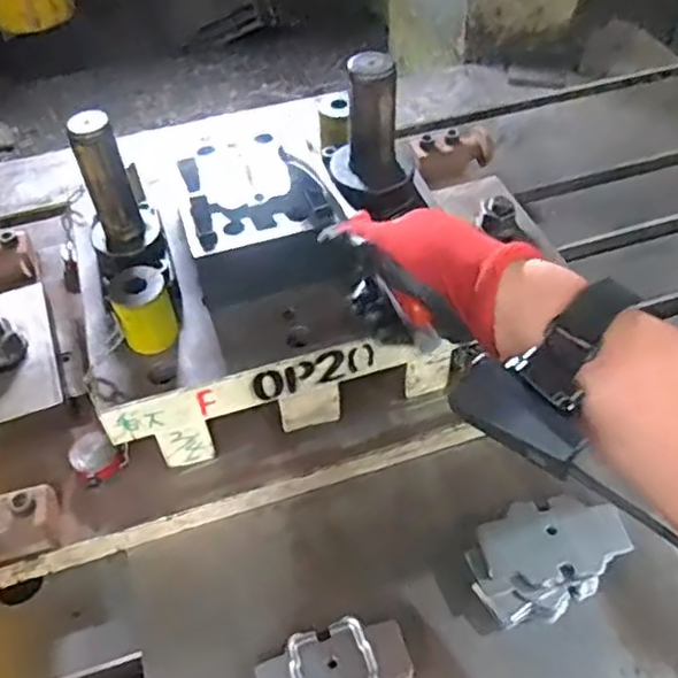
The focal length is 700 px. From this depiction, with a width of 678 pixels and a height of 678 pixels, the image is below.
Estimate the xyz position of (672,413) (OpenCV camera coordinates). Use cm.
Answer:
(15.5, 3.4, 32.7)

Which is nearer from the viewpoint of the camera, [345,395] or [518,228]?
[345,395]

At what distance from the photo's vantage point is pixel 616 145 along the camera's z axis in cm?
101.6

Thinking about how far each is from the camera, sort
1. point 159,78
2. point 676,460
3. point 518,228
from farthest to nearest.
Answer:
point 159,78, point 518,228, point 676,460

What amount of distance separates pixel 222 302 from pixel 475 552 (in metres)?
0.272

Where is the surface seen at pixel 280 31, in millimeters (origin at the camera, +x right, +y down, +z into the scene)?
(-145, -769, 1759)

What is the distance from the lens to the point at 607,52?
1.093 meters

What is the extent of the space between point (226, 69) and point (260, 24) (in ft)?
0.735

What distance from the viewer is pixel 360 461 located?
59.5cm

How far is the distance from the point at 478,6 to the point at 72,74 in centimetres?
110.2

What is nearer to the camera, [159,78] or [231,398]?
[231,398]

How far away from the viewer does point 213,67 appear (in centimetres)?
170.1

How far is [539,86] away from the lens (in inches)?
40.62

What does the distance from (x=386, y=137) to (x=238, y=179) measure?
0.410 feet

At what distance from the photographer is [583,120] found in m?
1.006

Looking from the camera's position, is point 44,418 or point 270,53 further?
point 270,53

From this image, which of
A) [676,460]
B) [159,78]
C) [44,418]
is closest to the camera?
[676,460]

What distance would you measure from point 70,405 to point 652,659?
513mm

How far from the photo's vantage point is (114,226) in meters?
0.548

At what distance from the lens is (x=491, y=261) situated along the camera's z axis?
0.388m

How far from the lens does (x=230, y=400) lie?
0.544 metres

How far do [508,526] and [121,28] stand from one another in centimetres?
160.2

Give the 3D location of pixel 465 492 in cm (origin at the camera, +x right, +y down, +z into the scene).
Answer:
(10.8, 13.1, 59.9)
